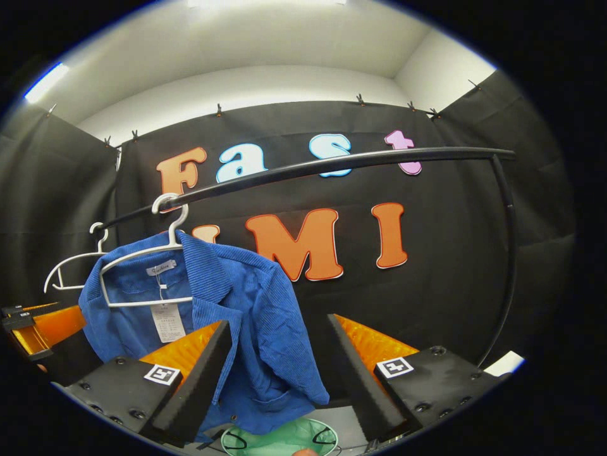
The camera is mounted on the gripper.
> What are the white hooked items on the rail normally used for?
Hanging up clothes
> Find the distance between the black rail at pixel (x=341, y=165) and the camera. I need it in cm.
roughly 22.0cm
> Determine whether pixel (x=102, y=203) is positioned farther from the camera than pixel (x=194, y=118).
no
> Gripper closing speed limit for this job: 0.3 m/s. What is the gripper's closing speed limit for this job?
The gripper's closing speed limit is 0.3 m/s.
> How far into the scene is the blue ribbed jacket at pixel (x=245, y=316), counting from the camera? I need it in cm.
roughly 29.4cm
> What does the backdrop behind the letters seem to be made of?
It seems to be made of black fabric.
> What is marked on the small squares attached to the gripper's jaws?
Black and white square tag patterns
